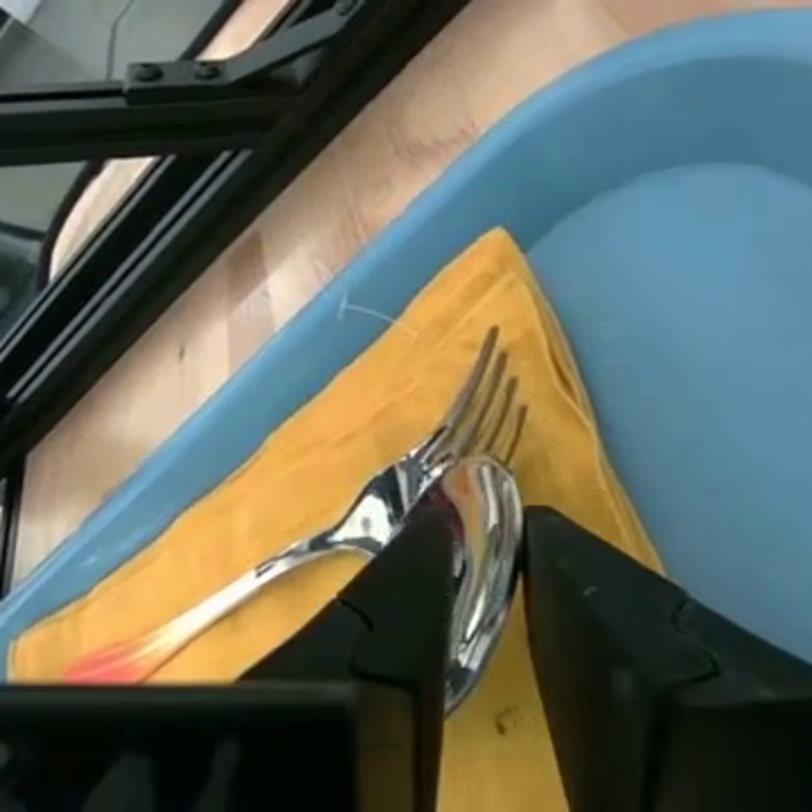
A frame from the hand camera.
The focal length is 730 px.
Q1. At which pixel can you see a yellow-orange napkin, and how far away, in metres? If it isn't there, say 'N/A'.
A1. x=341, y=452, 0.183 m

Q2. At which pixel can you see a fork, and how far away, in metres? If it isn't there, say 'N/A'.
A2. x=362, y=524, 0.166 m

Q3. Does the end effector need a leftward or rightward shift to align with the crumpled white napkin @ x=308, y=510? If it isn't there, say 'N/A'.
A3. N/A

